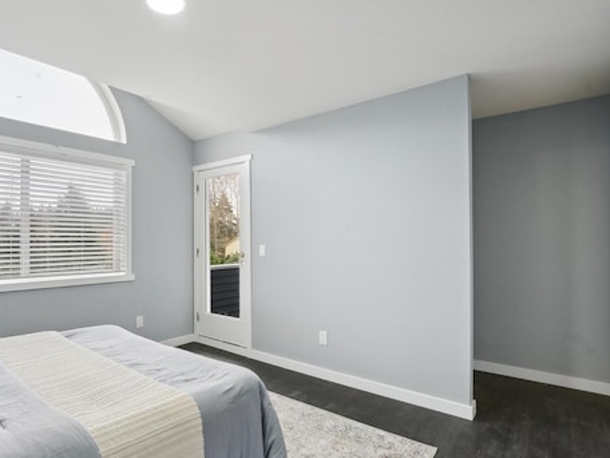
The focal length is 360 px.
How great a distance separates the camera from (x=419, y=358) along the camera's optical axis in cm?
282

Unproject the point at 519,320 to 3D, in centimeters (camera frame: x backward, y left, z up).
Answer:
(-347, -188, -83)

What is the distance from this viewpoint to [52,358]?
1669mm

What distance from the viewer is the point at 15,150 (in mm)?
2817

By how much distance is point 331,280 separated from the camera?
3275 millimetres

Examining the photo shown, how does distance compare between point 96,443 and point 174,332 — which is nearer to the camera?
point 96,443

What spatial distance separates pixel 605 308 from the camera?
3173mm

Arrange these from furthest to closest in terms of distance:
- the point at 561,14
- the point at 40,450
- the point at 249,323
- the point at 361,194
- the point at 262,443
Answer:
the point at 249,323 > the point at 361,194 > the point at 561,14 > the point at 262,443 > the point at 40,450

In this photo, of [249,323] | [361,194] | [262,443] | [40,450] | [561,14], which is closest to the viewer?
[40,450]

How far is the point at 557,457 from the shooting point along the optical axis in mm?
2164

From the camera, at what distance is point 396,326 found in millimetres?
2927

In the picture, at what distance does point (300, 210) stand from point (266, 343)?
4.61 feet

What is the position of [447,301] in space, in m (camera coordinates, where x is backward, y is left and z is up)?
(-2.73, -1.00, -0.53)

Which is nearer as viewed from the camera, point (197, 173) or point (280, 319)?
point (280, 319)

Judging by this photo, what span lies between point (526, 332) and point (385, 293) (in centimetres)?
142

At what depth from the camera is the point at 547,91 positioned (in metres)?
3.08

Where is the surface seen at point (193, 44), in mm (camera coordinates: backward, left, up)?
(-2087, 667, 1083)

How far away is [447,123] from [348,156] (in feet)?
2.59

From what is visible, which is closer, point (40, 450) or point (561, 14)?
point (40, 450)

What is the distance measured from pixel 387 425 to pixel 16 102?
391cm

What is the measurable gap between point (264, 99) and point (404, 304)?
198 cm

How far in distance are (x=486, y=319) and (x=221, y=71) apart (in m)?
3.18

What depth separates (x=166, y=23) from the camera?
1.86 meters
